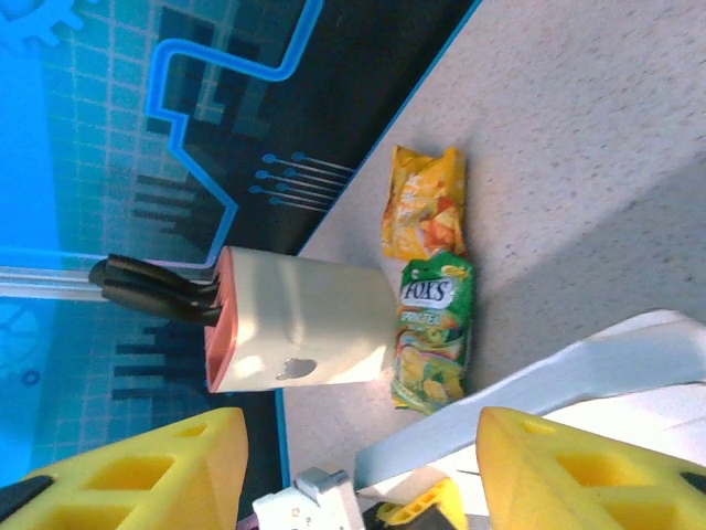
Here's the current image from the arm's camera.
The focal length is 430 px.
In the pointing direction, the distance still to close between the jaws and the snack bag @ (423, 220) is 348 mm.
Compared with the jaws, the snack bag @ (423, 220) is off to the right.
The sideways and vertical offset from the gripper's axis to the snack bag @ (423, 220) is 66 mm right and 77 mm down.
